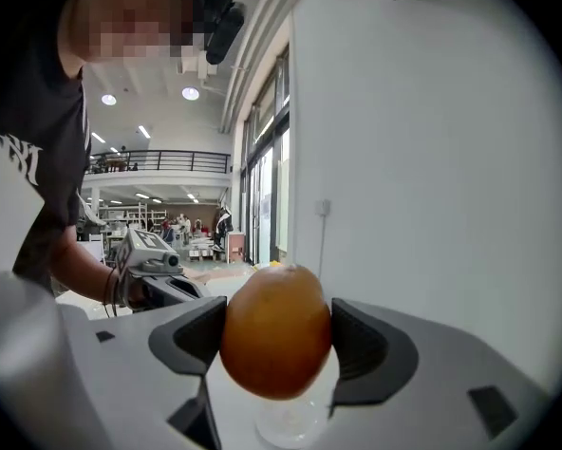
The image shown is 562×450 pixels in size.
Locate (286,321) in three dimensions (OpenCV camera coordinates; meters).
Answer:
(0.004, 0.060, 0.079)

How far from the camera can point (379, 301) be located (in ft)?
1.523

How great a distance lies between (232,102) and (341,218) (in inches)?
191.60

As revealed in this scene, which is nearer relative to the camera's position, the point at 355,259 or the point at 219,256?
the point at 355,259

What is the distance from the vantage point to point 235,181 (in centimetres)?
421.1

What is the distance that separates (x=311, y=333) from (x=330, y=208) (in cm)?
72.6

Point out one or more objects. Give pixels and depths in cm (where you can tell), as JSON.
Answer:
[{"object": "food", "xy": [276, 329], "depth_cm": 7.6}, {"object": "plate", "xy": [289, 423]}]

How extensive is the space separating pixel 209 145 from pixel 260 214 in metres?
3.761

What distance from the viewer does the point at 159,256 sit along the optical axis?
0.195 meters

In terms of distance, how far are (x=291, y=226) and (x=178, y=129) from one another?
5.621m

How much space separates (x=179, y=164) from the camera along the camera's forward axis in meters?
4.060

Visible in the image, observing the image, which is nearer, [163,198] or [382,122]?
[382,122]

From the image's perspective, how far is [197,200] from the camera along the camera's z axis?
17.564ft

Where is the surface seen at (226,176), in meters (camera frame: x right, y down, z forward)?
(-1.887, -1.707, 4.622)

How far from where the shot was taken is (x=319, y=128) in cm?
80.0

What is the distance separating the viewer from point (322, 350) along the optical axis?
7.7cm

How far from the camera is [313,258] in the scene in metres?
0.861

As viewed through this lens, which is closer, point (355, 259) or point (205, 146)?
point (355, 259)
